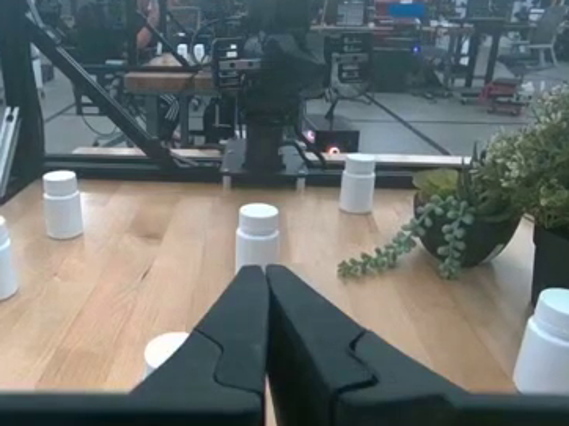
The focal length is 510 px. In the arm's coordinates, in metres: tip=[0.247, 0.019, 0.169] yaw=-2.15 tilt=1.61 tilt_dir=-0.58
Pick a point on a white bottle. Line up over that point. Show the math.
White bottle: at (561, 343)
Going straight down, the gripper lands: below the image
Error right in the image ~ 0.212 m
Error up in the image ~ 0.177 m
Image right, in the arm's axes = (cos(yaw), sin(yaw)) = (cos(-2.15), sin(-2.15)) = (-0.547, -0.837)
Image up, in the arm's axes = (-sin(yaw), cos(yaw)) = (0.837, -0.547)
Move = error right * image right + error up * image up = 0.212 * (-0.547, -0.837) + 0.177 * (0.837, -0.547) = (0.032, -0.274) m
Target = tip + move = (0.247, 0.019) + (0.032, -0.274) = (0.279, -0.255) m
Distance to move = sqrt(0.032**2 + (-0.274)**2) = 0.276 m
Lined up already (within 0.02 m)? 0.276 >= 0.02, so no
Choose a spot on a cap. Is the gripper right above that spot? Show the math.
Cap: at (568, 312)
Going straight down, the gripper lands: below the image
Error right in the image ~ 0.213 m
Error up in the image ~ 0.180 m
Image right, in the arm's axes = (cos(yaw), sin(yaw)) = (cos(-2.15), sin(-2.15)) = (-0.547, -0.837)
Image up, in the arm's axes = (-sin(yaw), cos(yaw)) = (0.837, -0.547)
Move = error right * image right + error up * image up = 0.213 * (-0.547, -0.837) + 0.180 * (0.837, -0.547) = (0.034, -0.277) m
Target = tip + move = (0.247, 0.019) + (0.034, -0.277) = (0.281, -0.258) m
Distance to move = sqrt(0.034**2 + (-0.277)**2) = 0.279 m
Lined up (within 0.02 m)? 0.279 >= 0.02, so no
